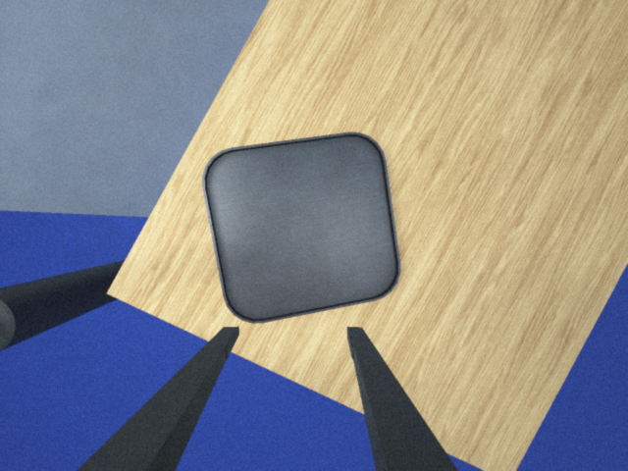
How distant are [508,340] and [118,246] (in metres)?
1.517

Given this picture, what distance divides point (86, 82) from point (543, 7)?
0.854 m

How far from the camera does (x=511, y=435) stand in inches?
18.15

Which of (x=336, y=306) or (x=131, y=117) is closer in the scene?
(x=336, y=306)

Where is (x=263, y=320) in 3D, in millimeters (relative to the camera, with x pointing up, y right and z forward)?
(-135, -80, 392)

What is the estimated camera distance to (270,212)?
0.393 metres

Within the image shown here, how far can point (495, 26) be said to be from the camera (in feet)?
1.377

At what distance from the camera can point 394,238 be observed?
0.406 m

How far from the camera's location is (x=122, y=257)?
3.968 ft

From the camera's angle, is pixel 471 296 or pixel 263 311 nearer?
pixel 263 311

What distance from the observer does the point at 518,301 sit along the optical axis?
44.9cm

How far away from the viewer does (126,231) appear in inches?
47.46

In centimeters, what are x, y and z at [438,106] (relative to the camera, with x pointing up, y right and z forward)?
(21.7, 20.9, 41.6)

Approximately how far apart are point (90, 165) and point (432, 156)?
0.760 meters

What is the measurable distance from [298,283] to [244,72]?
13.42 inches

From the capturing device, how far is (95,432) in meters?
1.236

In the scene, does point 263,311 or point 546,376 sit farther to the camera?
point 546,376

